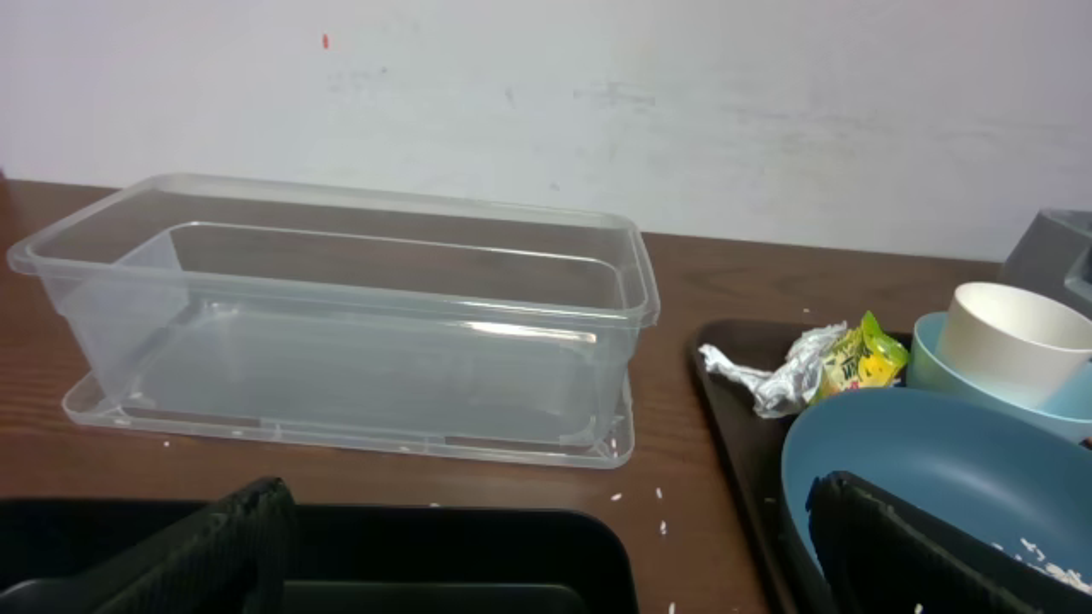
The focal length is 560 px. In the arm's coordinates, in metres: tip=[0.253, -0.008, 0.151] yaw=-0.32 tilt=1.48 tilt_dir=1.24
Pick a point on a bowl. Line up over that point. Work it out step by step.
Bowl: at (1060, 417)
Where the gripper would land: below the image
Offset right in the image ≈ 0.307 m
Offset up in the image ≈ 0.174 m
Image right, in the arm's axes = (cos(yaw), sin(yaw)) = (cos(-0.32), sin(-0.32)) = (0.949, -0.315)
Image up, in the arm's axes = (-sin(yaw), cos(yaw)) = (0.315, 0.949)
Move = offset right * image right + offset up * image up = 0.307 * (0.949, -0.315) + 0.174 * (0.315, 0.949) = (0.346, 0.068) m
Goal = tip + move = (0.253, -0.008) + (0.346, 0.068) = (0.599, 0.060) m
Distance to move = sqrt(0.346^2 + 0.068^2) = 0.353 m
Lined up to begin with (within 0.02 m)? 0.353 >= 0.02, so no
